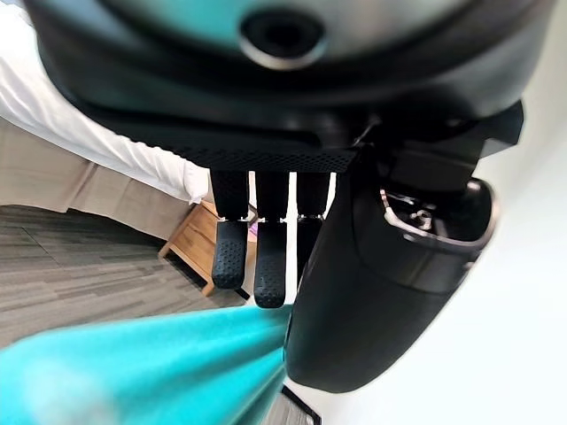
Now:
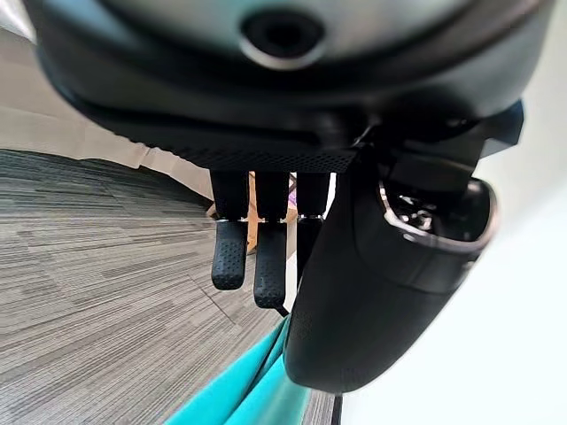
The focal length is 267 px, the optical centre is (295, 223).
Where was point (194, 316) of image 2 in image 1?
hidden
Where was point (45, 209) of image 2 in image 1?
out of view
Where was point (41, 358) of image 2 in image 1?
out of view
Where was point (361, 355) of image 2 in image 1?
on the gripper
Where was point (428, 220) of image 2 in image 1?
on the gripper
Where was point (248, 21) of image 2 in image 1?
on the gripper
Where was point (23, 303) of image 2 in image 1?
out of view
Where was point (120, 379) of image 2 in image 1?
out of view
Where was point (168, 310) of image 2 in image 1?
hidden
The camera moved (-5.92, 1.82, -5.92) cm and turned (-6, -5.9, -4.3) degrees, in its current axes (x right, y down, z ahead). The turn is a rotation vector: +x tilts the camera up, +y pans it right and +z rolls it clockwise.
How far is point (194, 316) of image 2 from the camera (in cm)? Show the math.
Match in image 1: hidden, so can't triangulate
Depth ≈ 88.9 cm
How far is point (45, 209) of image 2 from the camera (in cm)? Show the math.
Match in image 1: out of view, so can't triangulate
Depth ≈ 79.9 cm
